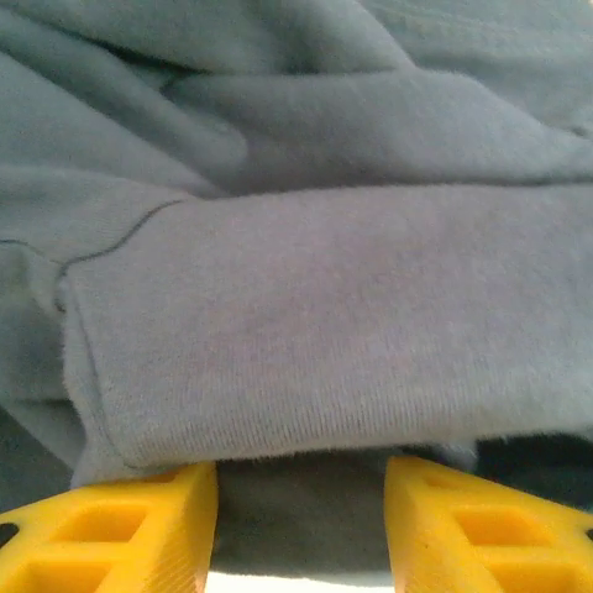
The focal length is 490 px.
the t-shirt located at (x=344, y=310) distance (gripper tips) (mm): 38
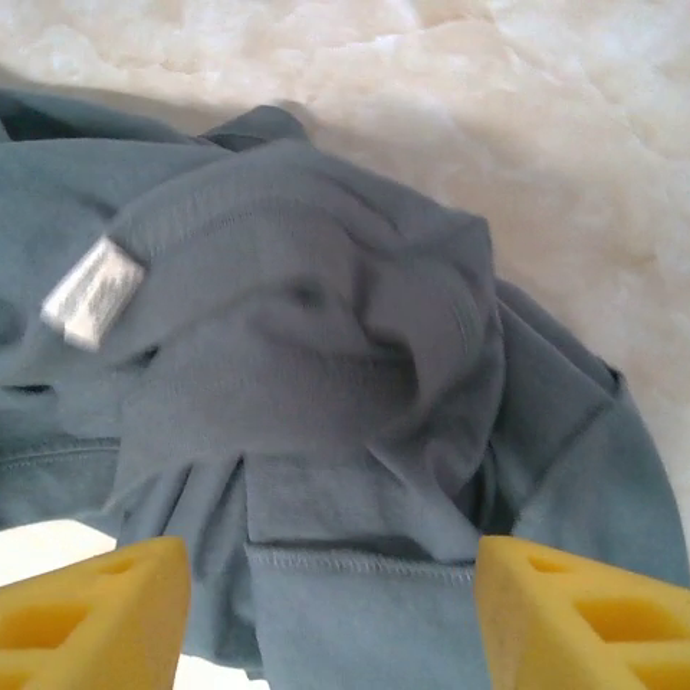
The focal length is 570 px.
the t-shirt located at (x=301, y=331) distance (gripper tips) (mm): 79
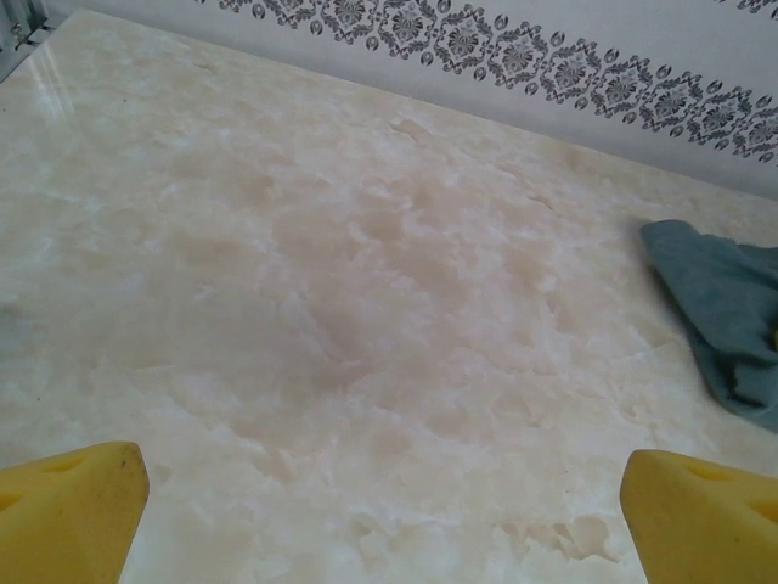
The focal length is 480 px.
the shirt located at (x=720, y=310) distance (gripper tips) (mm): 441
